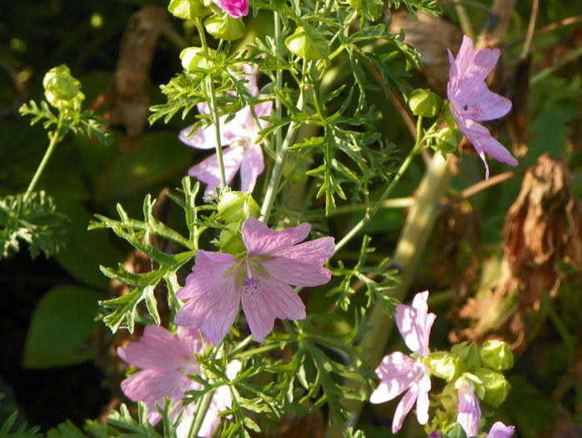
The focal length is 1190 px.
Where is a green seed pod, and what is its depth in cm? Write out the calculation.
Position in the image: (238, 207)
Opposite edges: (218, 208), (258, 206)
Span in pixels = sqrt((258 - 218)^2 + (208 - 206)^2) = 40 px
True span: about 1.2 cm
Distance from the camera = focal length * true span / span in pixels = 1190 * 1.2 / 40 = 35.7 cm
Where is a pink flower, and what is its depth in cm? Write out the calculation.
Position in the image: (254, 281)
Opposite edges: (174, 321), (333, 241)
Span in pixels = sqrt((333 - 174)^2 + (321 - 241)^2) = 178 px
True span: about 5.6 cm
Distance from the camera = focal length * true span / span in pixels = 1190 * 5.6 / 178 = 37.4 cm
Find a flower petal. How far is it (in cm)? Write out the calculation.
Position in the image: (213, 309)
Opposite edges: (197, 324), (239, 281)
Span in pixels = sqrt((239 - 197)^2 + (324 - 281)^2) = 60 px
True span: about 1.9 cm
Distance from the camera = focal length * true span / span in pixels = 1190 * 1.9 / 60 = 37.7 cm
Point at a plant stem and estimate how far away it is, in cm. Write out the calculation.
Position in the image: (213, 107)
Opposite edges: (199, 18), (224, 185)
Span in pixels = sqrt((224 - 199)^2 + (185 - 18)^2) = 169 px
True span: about 5.4 cm
Distance from the camera = focal length * true span / span in pixels = 1190 * 5.4 / 169 = 38.0 cm
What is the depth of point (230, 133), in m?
0.437
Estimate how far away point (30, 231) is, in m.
0.453
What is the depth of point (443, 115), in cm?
40.6
